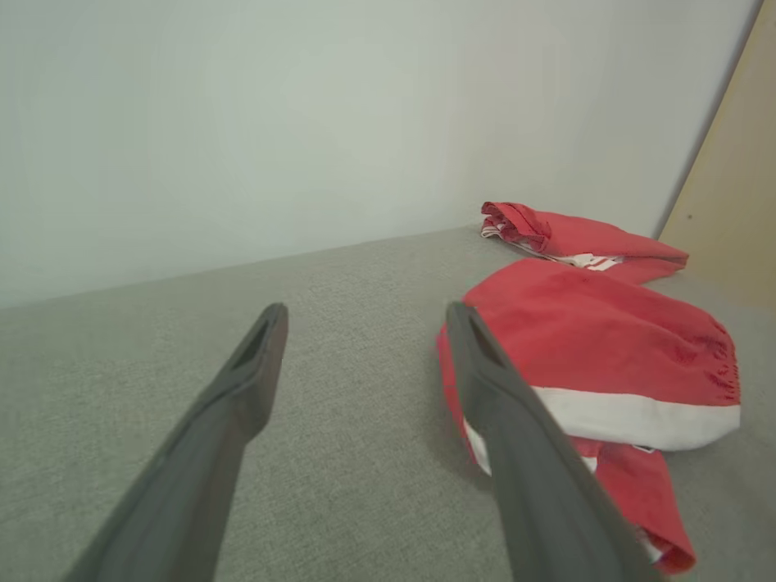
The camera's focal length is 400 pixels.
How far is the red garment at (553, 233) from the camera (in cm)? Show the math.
True size: about 23.6 cm
Edges: (483, 213), (678, 270)
Size in the image = sqrt((678 - 483)^2 + (270 - 213)^2) = 203 px
Depth = focal length * true size / size in the image = 400 * 23.6 / 203 = 46.5 cm
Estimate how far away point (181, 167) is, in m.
0.465
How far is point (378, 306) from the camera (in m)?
0.325
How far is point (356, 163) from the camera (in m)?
0.577
